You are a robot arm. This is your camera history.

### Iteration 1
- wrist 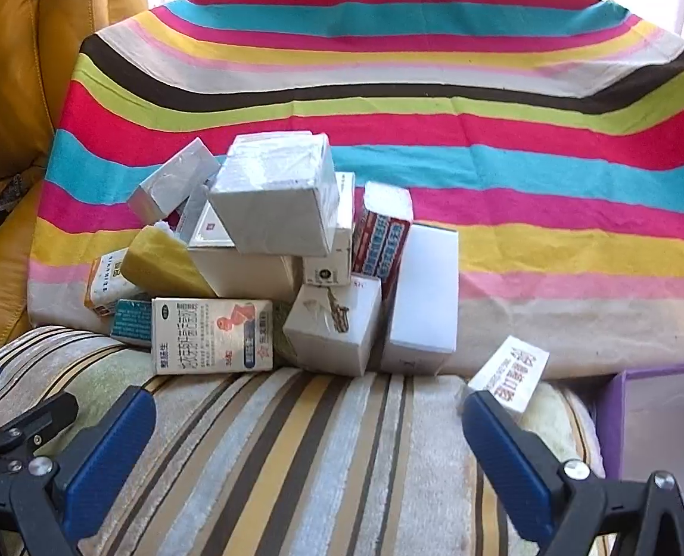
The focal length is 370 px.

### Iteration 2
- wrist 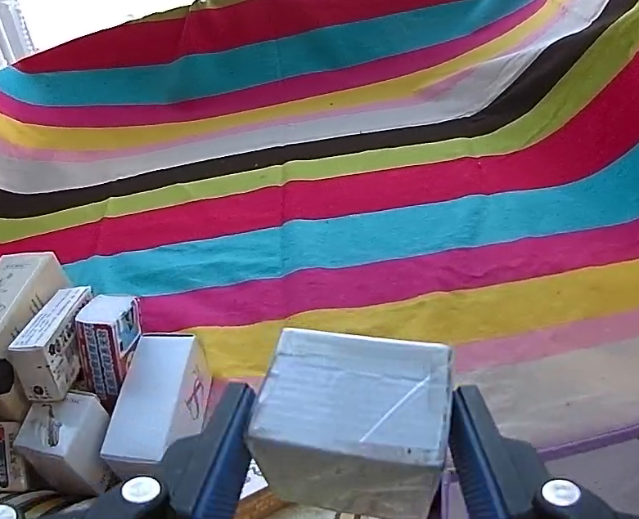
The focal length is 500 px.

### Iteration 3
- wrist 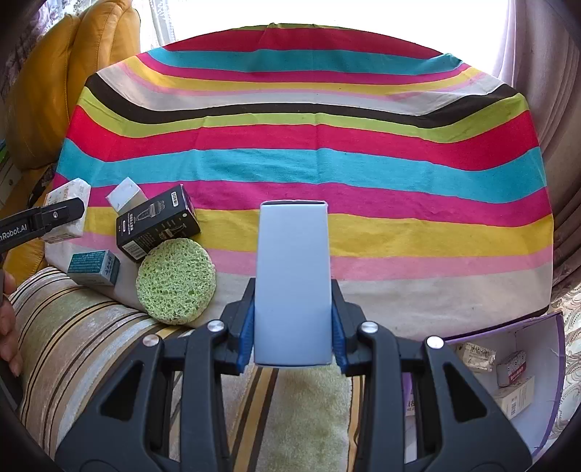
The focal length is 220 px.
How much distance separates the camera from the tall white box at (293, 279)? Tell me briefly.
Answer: 101 mm or so.
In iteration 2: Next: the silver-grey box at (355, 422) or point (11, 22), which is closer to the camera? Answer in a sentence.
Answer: The closer one is the silver-grey box at (355, 422).
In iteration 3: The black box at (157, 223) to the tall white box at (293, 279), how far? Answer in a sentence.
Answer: It's about 144 mm.
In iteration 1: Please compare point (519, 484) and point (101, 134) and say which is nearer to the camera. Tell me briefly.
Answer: Point (519, 484).
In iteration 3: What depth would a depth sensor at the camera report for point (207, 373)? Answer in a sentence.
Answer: Point (207, 373) sits about 53 mm away.
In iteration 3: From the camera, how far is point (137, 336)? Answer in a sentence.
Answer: I'd estimate 121 mm.
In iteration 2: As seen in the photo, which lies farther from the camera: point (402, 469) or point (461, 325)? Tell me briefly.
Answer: Point (461, 325).
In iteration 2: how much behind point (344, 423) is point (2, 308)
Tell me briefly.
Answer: 143 mm more distance.
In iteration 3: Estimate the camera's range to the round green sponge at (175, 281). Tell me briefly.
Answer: 167 mm.
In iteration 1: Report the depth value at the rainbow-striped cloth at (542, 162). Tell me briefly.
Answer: Somewhere near 318 mm.
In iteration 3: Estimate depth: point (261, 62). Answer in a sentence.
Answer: I'd estimate 446 mm.
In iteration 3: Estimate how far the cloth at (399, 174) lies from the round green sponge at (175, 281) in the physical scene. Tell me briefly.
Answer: Just about 275 mm.
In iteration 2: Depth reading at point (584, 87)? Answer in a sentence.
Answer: Its depth is about 414 mm.
